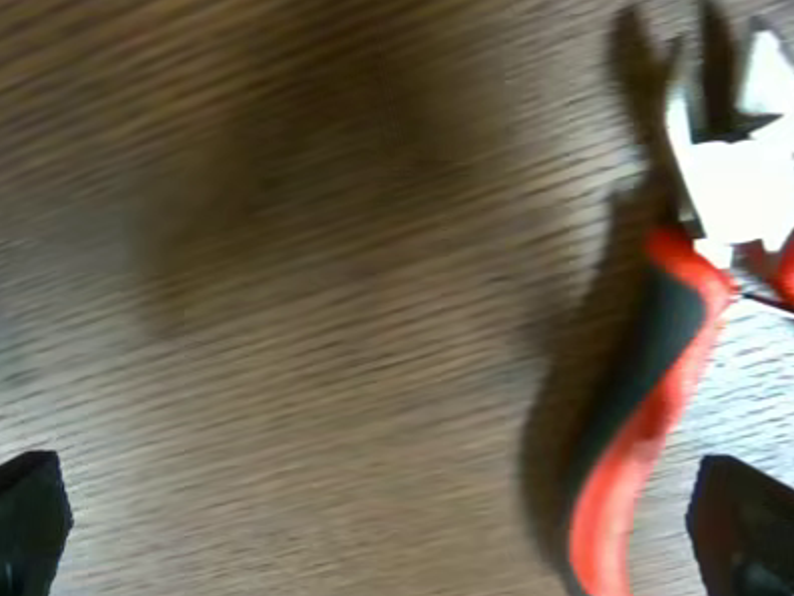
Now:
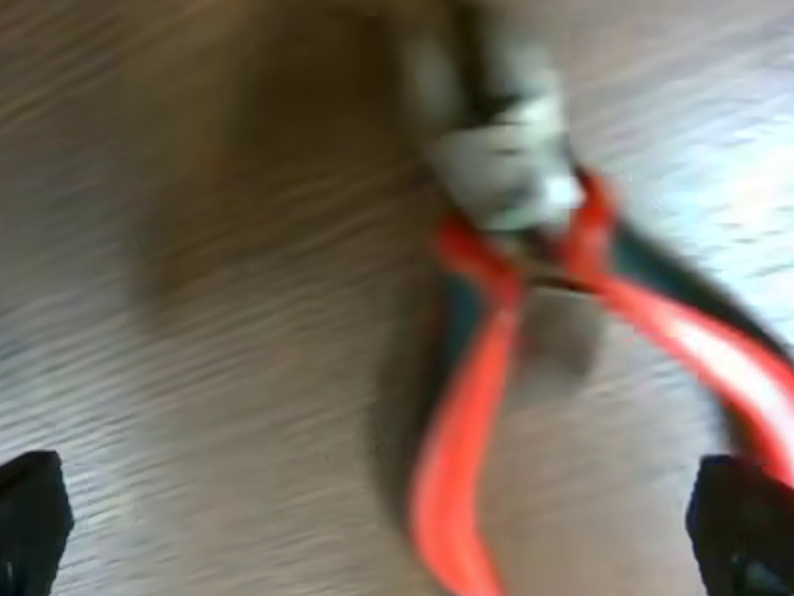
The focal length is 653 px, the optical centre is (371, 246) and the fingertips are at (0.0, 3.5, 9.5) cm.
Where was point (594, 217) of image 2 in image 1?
out of view
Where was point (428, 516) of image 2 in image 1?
[579, 524]
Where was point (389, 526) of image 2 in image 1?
[523, 530]
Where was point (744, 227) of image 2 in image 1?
out of view
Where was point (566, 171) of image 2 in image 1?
out of view
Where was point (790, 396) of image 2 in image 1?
out of view
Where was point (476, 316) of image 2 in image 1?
[682, 324]
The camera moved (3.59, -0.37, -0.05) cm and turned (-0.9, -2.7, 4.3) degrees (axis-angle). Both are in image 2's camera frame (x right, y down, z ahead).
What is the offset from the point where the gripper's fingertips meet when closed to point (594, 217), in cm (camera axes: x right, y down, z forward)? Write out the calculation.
Same point in image 1: out of view, so can't triangulate
Estimated depth ≈ 8.8 cm
Right of the camera = (x − centre x) × depth / focal length = (594 − 371) × 8.8 / 653 = 3.0 cm
Down from the camera = (y − centre y) × depth / focal length = (217 − 246) × 8.8 / 653 = -0.4 cm
Offset = (right, down, depth) − fingertips = (3.0, -0.4, 8.8) − (0.0, 3.5, 9.5) = (3.0, -3.9, -0.7) cm
Between the fingers? no
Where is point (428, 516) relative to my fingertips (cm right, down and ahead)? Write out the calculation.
Same point in image 1: (579, 524)
Lens distortion: small
Without the rotation = (579, 524) rotated by (0.9, 2.7, -4.3) degrees = (632, 499)
Parallax in x = 632 − 428 = 204 px
Pixels from centre = 632 − 371 = 261 px
Depth = (focal length × move right − pixels from centre × move ahead) / parallax = (653 × 3.59 − 261 × (-0.05)) / 204 = (2344.27 − (-13.05)) / 204 = 2357.32 / 204 = 11.6 cm
Right of the camera = (x − centre x) × depth / focal length = (428 − 371) × 11.6 / 653 = 1.0 cm
Down from the camera = (y − centre y) × depth / focal length = (516 − 246) × 11.6 / 653 = 4.8 cm
Offset = (right, down, depth) − fingertips = (1.0, 4.8, 11.6) − (0.0, 3.5, 9.5) = (1.0, 1.3, 2.1) cm
Between the fingers? no
